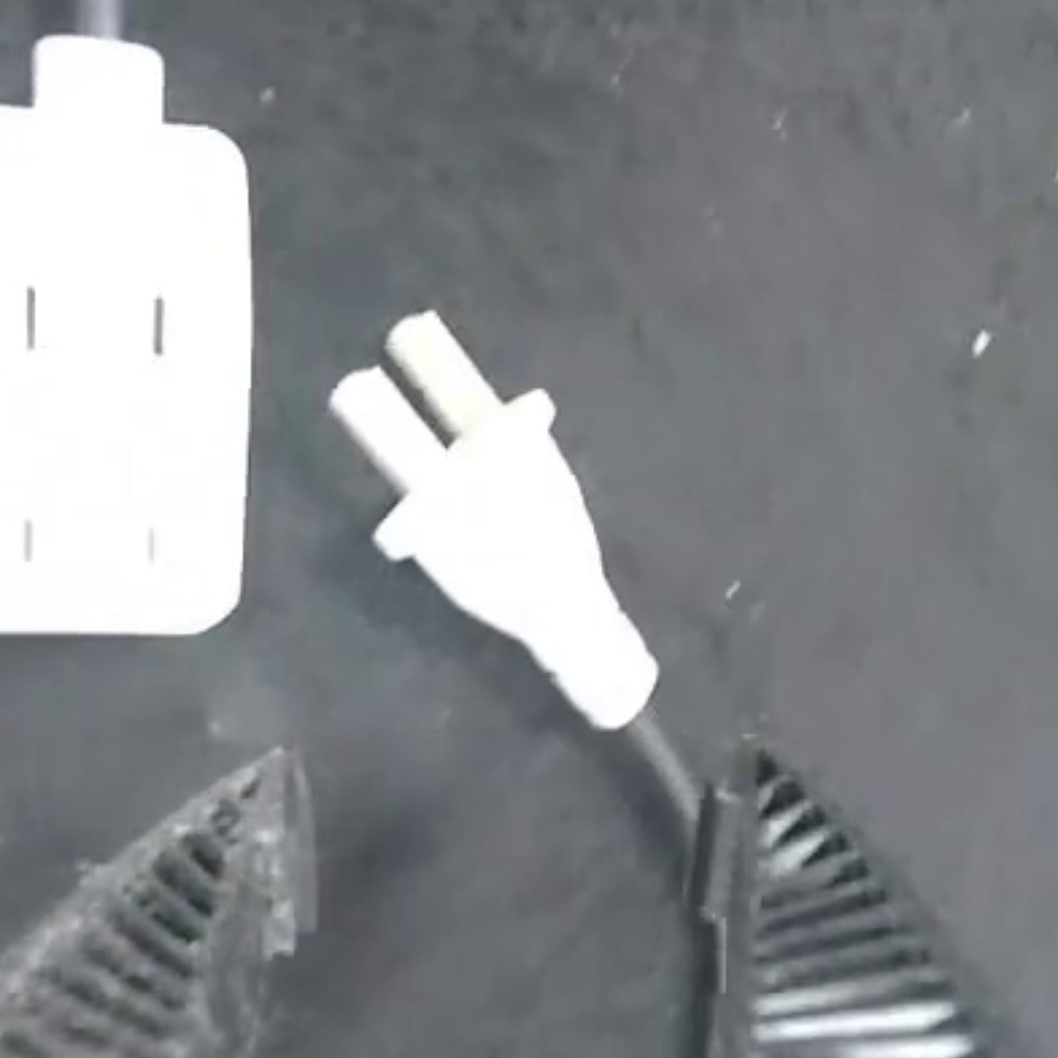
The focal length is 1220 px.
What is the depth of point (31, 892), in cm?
15.5
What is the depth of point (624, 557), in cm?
16.0
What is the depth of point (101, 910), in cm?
10.2
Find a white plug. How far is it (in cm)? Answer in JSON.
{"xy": [492, 519], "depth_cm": 14.2}
